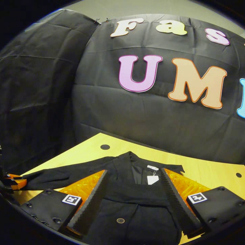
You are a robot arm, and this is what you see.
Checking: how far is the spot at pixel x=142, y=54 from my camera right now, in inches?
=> About 24.7in from the camera.
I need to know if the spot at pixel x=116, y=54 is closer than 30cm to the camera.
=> no
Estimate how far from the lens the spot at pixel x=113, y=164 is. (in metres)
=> Approximately 0.452m.
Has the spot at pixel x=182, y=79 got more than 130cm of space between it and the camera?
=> no
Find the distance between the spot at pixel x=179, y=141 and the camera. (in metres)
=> It's 0.633m away.
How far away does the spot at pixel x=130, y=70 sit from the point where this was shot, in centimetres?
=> About 69.2cm from the camera.
